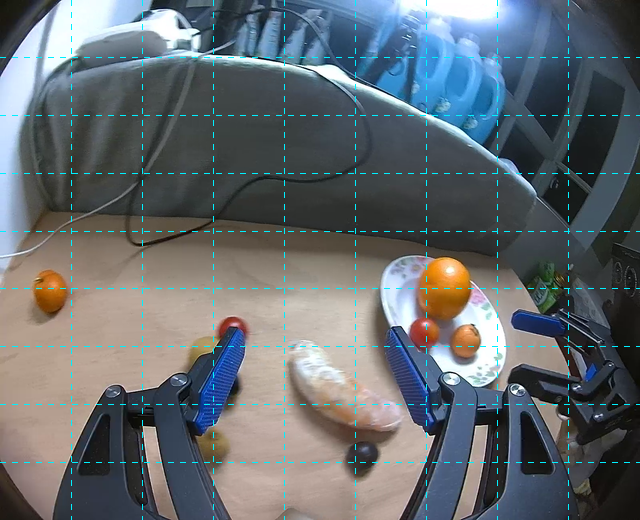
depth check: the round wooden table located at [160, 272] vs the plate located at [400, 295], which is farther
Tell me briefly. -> The plate is farther.
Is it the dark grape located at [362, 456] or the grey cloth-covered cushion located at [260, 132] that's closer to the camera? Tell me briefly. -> The dark grape is closest.
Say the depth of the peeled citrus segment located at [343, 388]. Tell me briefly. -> Looks like 16.0 cm.
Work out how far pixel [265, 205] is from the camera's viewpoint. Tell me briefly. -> Close to 28.2 cm.
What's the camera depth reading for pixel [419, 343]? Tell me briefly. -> Approximately 21.4 cm.
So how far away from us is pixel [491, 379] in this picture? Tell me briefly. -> Its depth is about 17.9 cm.
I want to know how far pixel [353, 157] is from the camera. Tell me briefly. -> Looks like 25.6 cm.
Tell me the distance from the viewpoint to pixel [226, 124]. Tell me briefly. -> Pixel [226, 124] sits about 20.4 cm away.
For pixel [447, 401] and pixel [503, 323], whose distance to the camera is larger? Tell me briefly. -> Pixel [503, 323] is the more distant one.
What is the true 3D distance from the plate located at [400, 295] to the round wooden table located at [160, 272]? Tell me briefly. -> It's about 25.2 cm.
